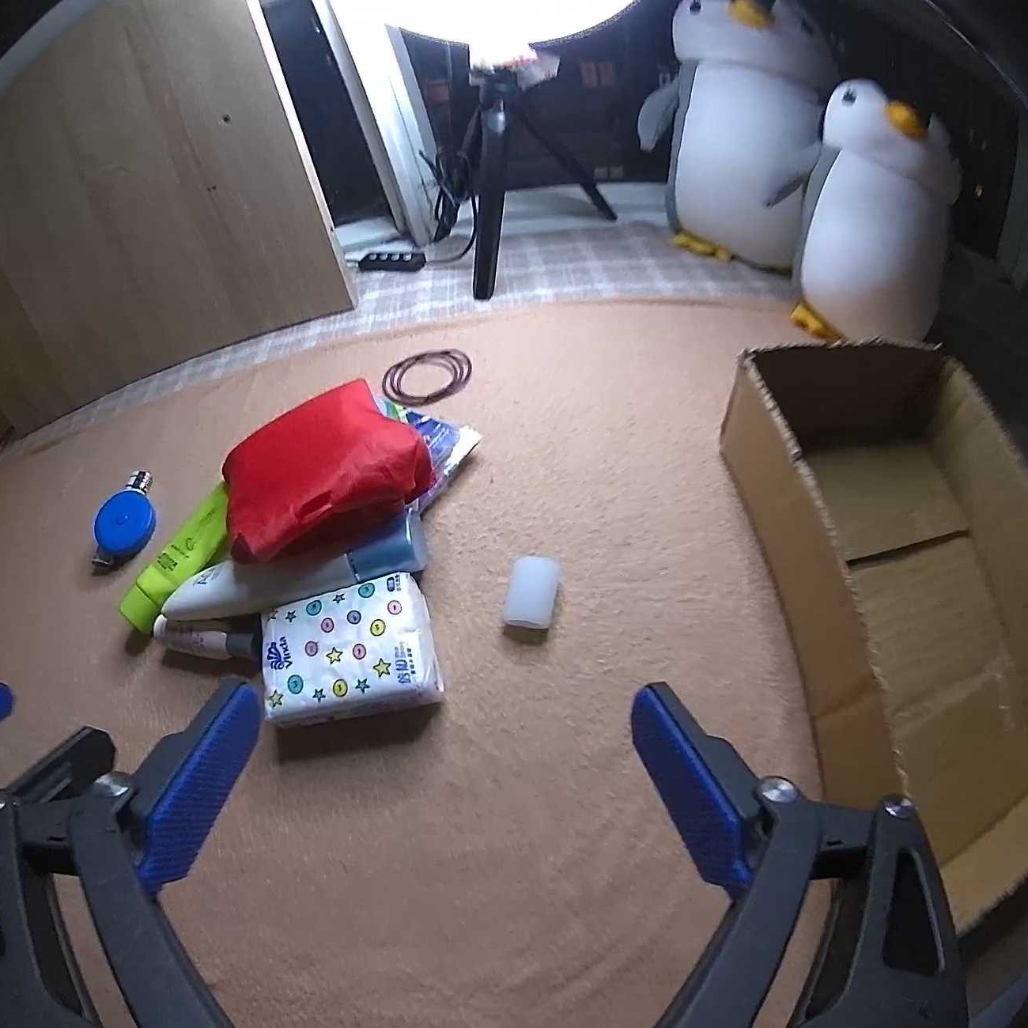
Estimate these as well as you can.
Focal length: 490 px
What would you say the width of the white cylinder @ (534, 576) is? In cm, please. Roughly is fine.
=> About 2 cm across.
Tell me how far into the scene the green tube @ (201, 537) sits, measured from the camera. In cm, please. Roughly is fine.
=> 27 cm.
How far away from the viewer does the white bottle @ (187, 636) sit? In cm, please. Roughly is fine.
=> Its depth is about 23 cm.
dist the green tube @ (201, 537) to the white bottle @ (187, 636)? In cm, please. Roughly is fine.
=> It comes to 7 cm.
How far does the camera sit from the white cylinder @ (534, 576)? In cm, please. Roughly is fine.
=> It's 21 cm away.
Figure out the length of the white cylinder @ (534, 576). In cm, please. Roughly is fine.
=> My estimate is 3 cm.
